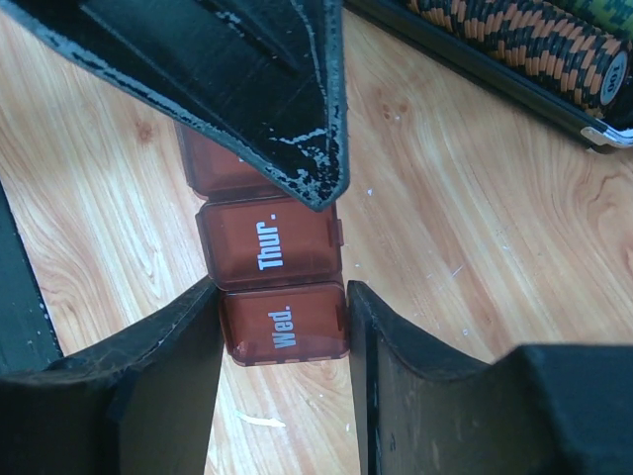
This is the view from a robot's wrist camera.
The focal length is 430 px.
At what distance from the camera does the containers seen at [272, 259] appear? 12.2 centimetres
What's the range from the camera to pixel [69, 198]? 29.6 centimetres
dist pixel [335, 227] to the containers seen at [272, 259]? 2.0 centimetres
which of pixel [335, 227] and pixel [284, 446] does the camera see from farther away pixel [284, 446]
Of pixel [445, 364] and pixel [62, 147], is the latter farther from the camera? yes
